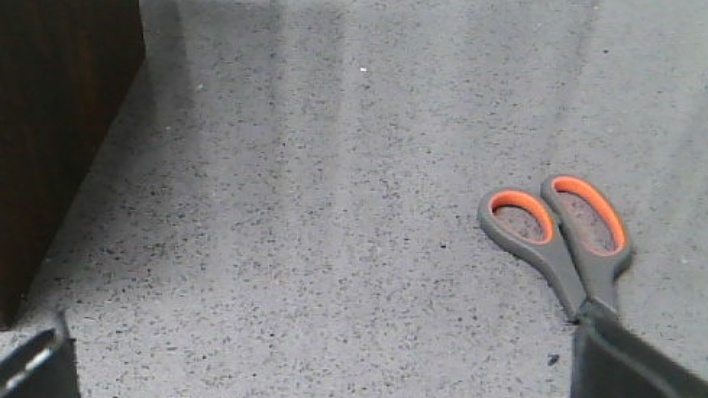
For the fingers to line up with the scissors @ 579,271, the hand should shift 13 cm to the right.
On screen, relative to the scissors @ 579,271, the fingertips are lower.
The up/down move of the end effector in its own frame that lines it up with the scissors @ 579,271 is 10 cm down.
